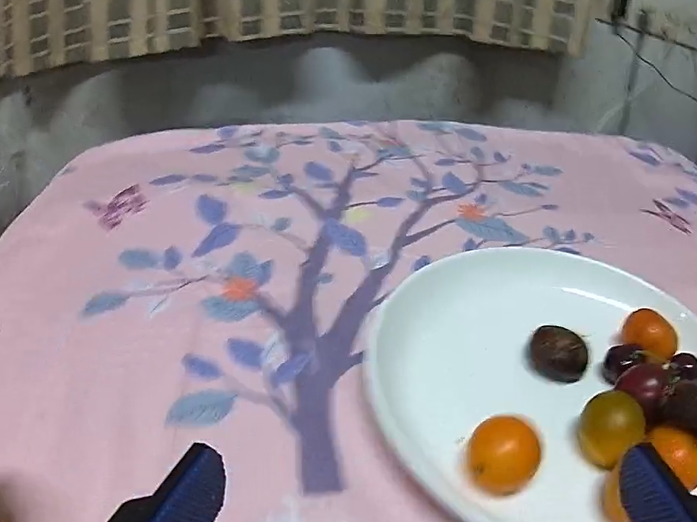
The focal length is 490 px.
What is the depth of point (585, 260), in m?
0.370
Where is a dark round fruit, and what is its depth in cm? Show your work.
Position in the image: (556, 352)
Edge pixels: (529, 343), (587, 364)
Size in pixels = √((587 - 529)² + (364 - 343)²) = 62 px
Actual size ≈ 4.0 cm
Distance = focal length · actual size / size in pixels = 490 · 4.0 / 62 = 31.6 cm
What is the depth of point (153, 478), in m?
0.220
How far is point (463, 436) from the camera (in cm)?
26.1
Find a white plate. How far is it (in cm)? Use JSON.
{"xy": [451, 334], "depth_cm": 32.0}
